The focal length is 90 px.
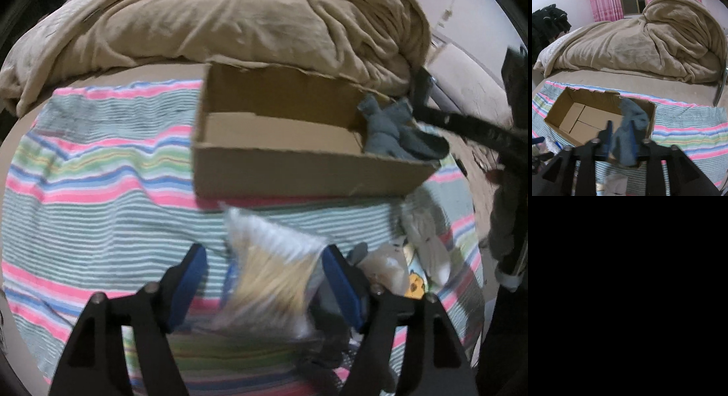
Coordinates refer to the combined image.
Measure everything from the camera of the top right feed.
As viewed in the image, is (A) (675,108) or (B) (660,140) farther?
(A) (675,108)

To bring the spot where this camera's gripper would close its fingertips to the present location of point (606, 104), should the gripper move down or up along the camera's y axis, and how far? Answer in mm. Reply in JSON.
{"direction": "up", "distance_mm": 23}

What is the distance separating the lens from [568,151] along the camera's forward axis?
5.6 cm

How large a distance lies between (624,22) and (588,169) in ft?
2.24

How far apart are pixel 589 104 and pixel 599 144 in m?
0.20

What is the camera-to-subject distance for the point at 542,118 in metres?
0.24

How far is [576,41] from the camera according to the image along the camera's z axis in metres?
0.42

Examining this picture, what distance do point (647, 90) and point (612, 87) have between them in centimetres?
13.5

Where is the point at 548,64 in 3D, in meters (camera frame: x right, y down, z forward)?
(-0.526, -0.227, 0.405)

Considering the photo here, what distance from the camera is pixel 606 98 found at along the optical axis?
205 mm

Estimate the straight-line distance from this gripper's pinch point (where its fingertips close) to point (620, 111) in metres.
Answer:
0.09

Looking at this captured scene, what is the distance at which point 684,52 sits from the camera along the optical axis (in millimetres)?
291

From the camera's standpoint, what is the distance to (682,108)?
234 millimetres

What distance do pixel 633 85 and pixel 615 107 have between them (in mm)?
159

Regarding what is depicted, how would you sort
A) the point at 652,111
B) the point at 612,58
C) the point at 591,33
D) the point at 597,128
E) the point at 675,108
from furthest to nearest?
the point at 591,33 → the point at 612,58 → the point at 675,108 → the point at 597,128 → the point at 652,111

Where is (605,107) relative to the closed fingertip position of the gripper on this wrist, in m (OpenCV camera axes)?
(-0.049, -0.014, 0.101)

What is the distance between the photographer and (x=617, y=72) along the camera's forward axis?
404 millimetres

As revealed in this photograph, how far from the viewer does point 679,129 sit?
0.20 metres

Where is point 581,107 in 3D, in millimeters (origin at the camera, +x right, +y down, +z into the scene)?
(-147, 28, 254)

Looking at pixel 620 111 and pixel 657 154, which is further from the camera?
pixel 620 111

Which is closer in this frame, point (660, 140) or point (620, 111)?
point (660, 140)

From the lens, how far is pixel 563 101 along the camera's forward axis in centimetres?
22.6

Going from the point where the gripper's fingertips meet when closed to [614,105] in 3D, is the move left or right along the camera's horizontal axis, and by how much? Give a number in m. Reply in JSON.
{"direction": "left", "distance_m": 0.025}

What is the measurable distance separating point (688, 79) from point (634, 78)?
240 millimetres

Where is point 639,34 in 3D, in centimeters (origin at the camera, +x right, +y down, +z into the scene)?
(4.8, -26.1, 32.0)

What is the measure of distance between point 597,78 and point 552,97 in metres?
0.24

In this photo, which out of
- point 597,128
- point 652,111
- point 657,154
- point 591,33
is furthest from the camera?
point 591,33
